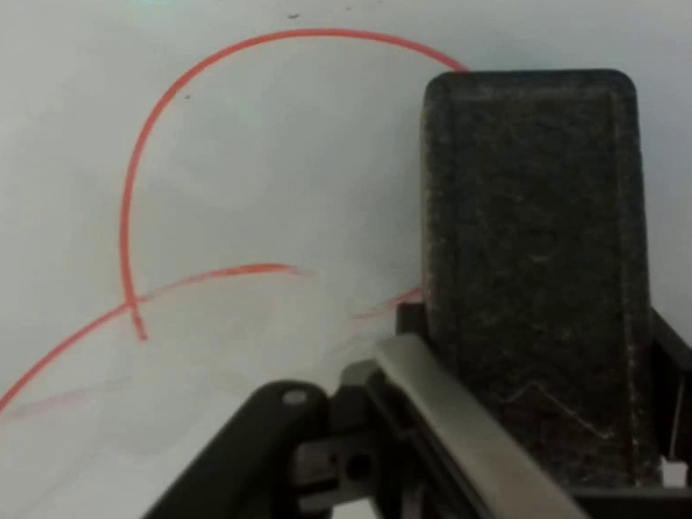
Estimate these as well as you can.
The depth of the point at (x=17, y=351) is 19.4 centimetres.
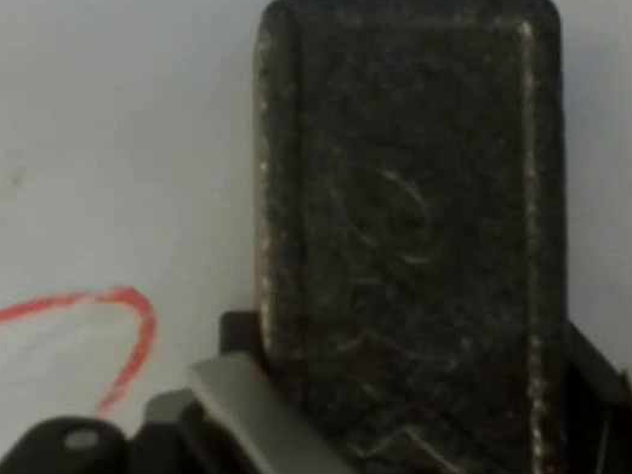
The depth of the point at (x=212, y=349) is 17.3 centimetres.
